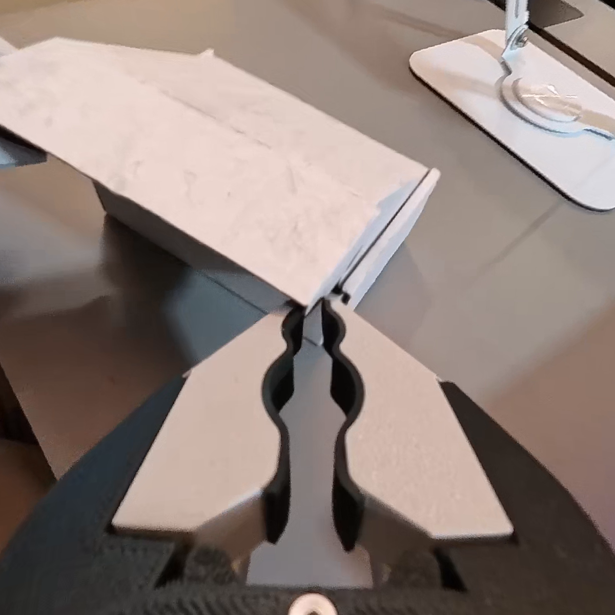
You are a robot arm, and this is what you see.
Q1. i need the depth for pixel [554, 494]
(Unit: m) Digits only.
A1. 0.067

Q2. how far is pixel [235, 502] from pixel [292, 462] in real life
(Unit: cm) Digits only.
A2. 12.8

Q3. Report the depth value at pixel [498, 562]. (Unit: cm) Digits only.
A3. 5.7

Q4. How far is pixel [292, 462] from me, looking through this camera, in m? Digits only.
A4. 0.187

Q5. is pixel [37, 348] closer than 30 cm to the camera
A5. Yes

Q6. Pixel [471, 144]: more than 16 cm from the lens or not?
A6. Yes

